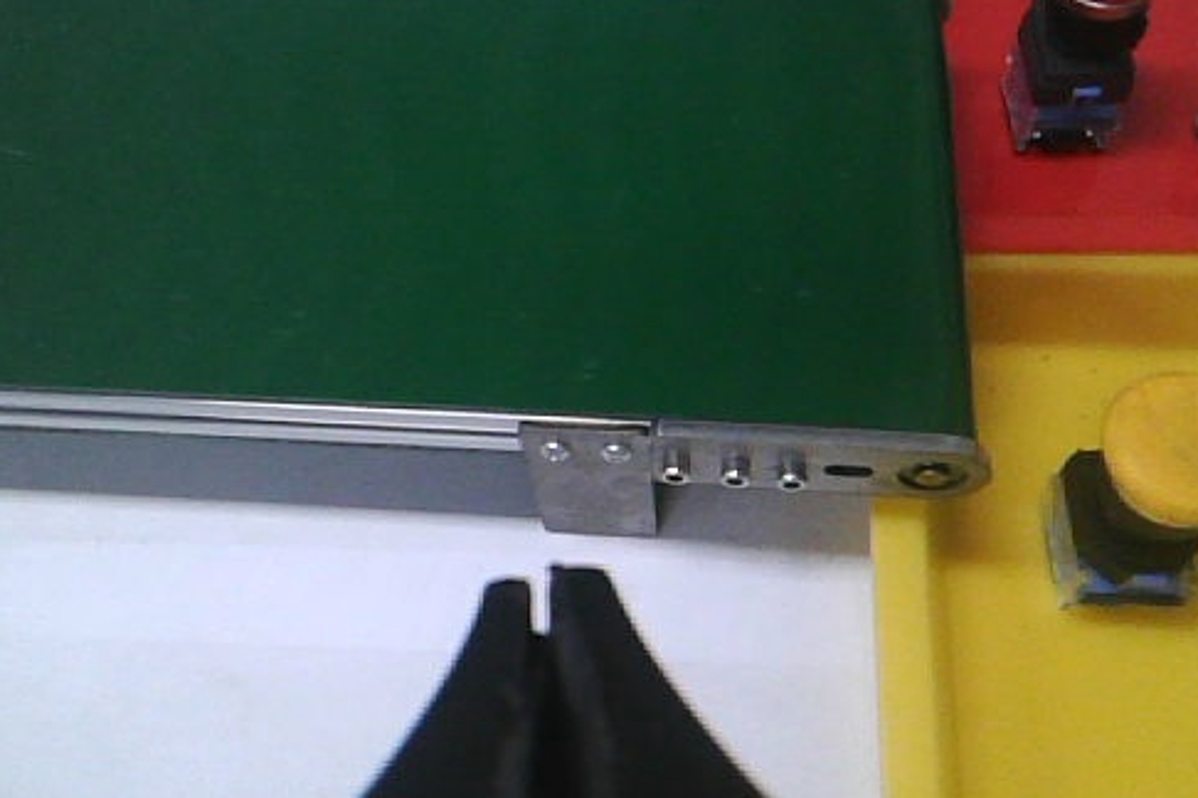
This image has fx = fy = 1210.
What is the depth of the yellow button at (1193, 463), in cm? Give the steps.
True span ≈ 3.7 cm
Endpoints: (1193, 373), (1193, 525)
Apparent span = 525 - 373 = 152 px
Depth = focal length * true span / apparent span = 1210 * 3.7 / 152 = 29.5 cm
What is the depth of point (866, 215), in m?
0.324
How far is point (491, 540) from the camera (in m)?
0.366
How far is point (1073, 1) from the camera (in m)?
0.358
